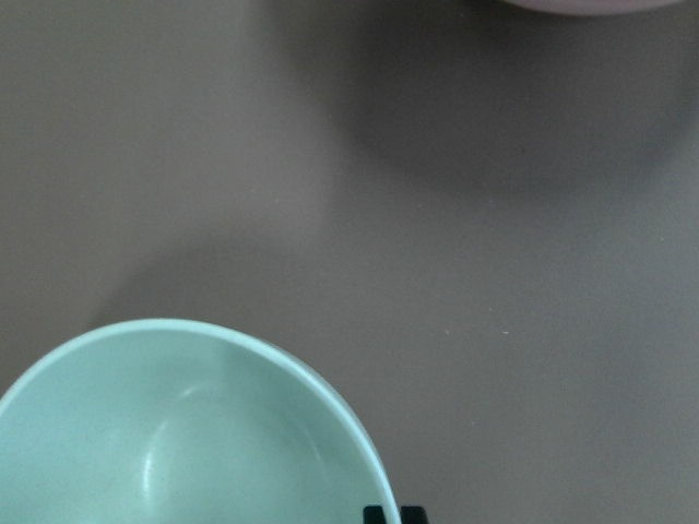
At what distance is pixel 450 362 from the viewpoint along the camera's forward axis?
20.3 centimetres

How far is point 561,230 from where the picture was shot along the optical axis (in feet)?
0.679

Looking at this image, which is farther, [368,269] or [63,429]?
[368,269]

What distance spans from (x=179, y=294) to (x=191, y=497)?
78 mm

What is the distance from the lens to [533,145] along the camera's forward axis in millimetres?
210

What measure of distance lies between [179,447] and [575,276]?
0.554ft

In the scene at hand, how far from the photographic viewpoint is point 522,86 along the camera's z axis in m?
0.212

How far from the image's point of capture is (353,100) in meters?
0.212

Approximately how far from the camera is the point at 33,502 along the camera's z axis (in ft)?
0.535

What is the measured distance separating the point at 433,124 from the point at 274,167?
68 millimetres

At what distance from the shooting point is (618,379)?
20.2cm

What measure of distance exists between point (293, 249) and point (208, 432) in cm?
7.8

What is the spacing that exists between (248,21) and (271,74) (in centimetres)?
2.6

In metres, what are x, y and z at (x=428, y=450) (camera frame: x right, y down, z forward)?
(0.031, 0.075, 0.200)

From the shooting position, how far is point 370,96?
212 millimetres

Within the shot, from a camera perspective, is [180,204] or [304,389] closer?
[304,389]

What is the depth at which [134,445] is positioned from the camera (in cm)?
18.6

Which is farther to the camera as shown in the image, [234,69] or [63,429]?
[234,69]

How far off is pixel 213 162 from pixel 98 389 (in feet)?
0.320

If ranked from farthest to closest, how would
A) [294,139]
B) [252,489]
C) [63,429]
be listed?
[294,139]
[252,489]
[63,429]

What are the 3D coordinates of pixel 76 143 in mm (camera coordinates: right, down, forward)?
(-115, -49, 212)

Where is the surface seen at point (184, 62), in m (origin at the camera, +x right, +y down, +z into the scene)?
(-0.071, -0.084, 0.214)

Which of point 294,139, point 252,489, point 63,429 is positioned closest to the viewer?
point 63,429
